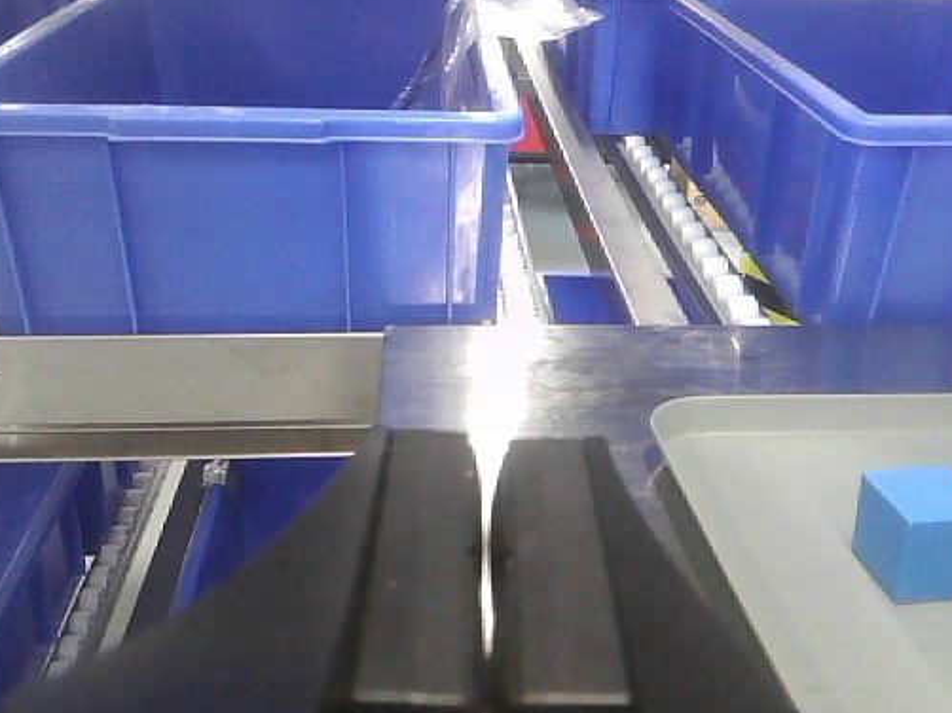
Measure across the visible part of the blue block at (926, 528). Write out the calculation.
Actual size ≈ 4.8 cm
Opposite edges: (926, 467), (926, 600)
Apparent size = 600 − 467 = 133 px
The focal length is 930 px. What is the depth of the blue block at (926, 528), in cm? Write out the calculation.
Distance = focal length × actual size ÷ apparent size = 930 × 4.8 ÷ 133 = 33.6 cm
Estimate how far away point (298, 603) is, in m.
0.082
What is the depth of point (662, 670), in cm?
7.6
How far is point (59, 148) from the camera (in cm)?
54.8
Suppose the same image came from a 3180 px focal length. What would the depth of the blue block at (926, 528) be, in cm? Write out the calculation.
Distance = focal length × actual size ÷ apparent size = 3180 × 4.8 ÷ 133 = 114.8 cm
